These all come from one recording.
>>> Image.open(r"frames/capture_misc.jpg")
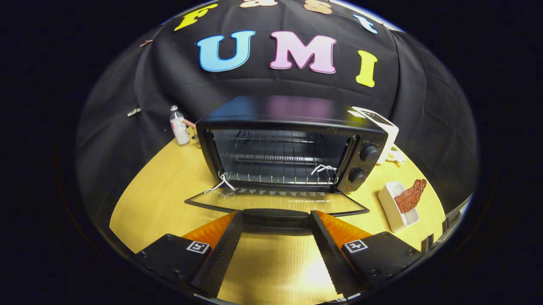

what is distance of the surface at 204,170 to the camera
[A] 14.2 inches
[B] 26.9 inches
[A] 14.2 inches
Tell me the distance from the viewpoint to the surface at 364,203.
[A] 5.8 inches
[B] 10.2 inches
[B] 10.2 inches
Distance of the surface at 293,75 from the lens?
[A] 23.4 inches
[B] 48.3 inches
[A] 23.4 inches
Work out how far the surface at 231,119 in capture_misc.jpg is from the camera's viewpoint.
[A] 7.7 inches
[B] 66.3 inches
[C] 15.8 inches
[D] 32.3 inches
[A] 7.7 inches
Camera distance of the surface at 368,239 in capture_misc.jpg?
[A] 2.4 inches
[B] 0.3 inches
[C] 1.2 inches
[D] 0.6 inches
[A] 2.4 inches
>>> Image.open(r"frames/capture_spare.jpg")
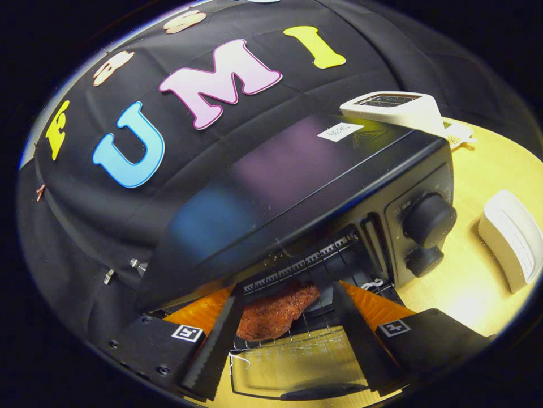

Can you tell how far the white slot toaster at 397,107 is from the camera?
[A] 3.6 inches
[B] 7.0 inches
[B] 7.0 inches
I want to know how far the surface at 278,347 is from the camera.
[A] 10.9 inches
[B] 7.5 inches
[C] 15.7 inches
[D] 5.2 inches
[B] 7.5 inches
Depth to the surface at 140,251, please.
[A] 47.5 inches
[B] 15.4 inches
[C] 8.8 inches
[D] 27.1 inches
[D] 27.1 inches
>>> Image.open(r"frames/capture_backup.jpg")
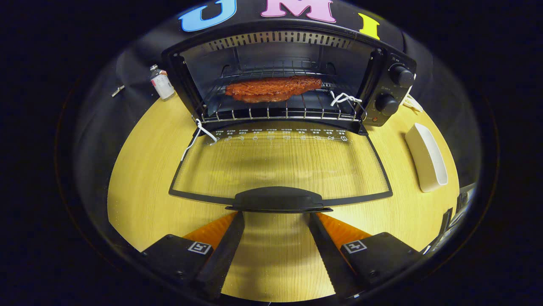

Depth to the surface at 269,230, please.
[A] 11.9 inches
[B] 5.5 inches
[B] 5.5 inches
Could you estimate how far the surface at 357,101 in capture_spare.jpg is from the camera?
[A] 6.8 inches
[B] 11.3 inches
[B] 11.3 inches
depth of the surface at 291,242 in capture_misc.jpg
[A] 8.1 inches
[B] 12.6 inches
[A] 8.1 inches
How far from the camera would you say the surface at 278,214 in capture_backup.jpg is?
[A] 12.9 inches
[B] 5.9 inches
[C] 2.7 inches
[B] 5.9 inches
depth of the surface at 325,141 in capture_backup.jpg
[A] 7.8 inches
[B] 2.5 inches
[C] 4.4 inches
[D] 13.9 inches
[A] 7.8 inches
